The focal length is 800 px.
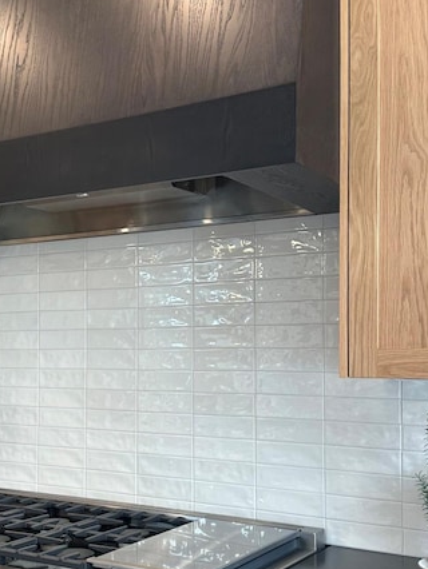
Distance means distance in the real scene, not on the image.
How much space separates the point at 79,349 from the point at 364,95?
1.21 metres

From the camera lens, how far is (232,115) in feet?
5.29

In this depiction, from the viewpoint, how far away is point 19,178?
1.85 metres

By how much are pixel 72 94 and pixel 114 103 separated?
0.13m

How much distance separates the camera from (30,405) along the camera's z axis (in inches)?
101

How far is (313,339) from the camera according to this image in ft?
6.93

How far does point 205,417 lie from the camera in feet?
7.39

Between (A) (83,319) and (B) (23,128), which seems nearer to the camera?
(B) (23,128)

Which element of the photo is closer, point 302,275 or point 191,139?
point 191,139

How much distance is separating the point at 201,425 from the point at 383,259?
808 millimetres

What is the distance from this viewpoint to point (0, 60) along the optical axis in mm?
2001

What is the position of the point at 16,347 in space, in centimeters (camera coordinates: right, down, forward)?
(-66, 21, 262)

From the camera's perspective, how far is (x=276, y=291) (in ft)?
7.13

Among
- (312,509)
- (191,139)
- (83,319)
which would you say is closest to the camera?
(191,139)

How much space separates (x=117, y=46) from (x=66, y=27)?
0.18 metres

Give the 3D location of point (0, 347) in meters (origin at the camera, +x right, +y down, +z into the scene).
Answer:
(-0.73, 0.22, 2.65)

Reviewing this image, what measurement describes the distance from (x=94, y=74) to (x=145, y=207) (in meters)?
0.48

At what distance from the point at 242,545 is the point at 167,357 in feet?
2.14

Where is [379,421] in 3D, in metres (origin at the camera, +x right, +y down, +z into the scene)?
(0.41, 0.34, 2.02)

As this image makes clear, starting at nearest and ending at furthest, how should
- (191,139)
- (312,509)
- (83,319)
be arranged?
(191,139) → (312,509) → (83,319)

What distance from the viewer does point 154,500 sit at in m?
2.31

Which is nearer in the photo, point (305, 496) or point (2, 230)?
point (305, 496)

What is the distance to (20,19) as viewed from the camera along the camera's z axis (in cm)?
200
